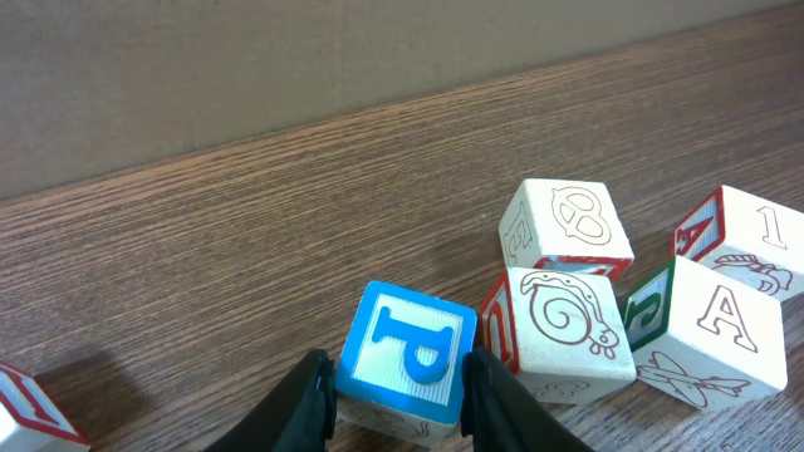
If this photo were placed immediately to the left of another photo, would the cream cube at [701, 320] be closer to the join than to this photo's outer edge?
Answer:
Yes.
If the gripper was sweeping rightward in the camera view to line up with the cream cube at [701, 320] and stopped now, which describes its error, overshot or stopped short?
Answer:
Stopped short.
